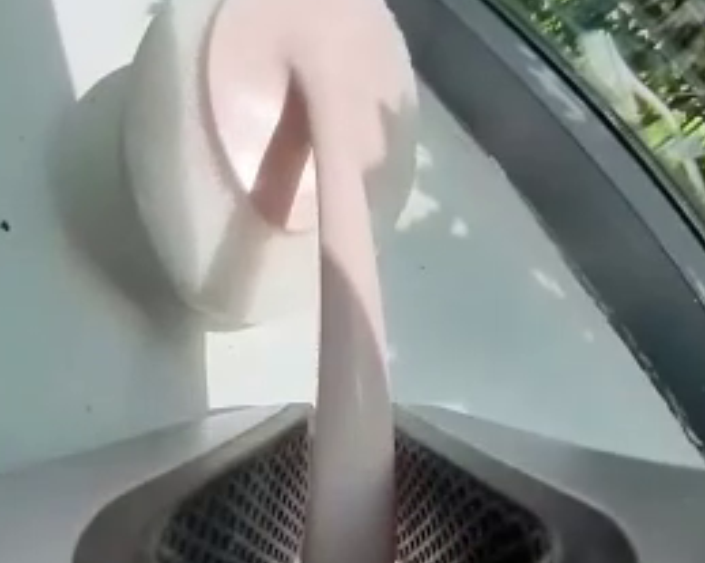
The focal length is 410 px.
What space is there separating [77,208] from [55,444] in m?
0.07

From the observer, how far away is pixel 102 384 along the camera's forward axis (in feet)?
0.34

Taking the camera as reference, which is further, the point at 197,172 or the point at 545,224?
the point at 545,224

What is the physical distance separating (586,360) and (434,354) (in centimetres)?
9.5

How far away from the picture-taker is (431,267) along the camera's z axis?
7.05 inches

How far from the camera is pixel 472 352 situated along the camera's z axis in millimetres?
169

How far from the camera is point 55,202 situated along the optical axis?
118 millimetres

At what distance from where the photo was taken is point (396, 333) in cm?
15.8

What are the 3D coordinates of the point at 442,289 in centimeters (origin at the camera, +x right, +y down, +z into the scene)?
(3.9, 0.4, 17.7)

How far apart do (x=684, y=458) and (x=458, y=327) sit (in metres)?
0.17

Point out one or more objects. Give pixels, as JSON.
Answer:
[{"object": "pink handle", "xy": [347, 439]}]

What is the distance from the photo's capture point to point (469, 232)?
20.0 cm

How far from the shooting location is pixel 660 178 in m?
0.23

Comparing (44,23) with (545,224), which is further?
(545,224)

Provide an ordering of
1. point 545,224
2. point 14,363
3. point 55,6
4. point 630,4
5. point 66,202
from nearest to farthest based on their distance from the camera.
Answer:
point 14,363
point 66,202
point 55,6
point 545,224
point 630,4

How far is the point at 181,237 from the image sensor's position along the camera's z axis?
11.5 centimetres

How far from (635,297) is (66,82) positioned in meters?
0.30

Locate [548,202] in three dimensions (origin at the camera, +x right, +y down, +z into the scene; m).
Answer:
(0.114, -0.043, 0.222)
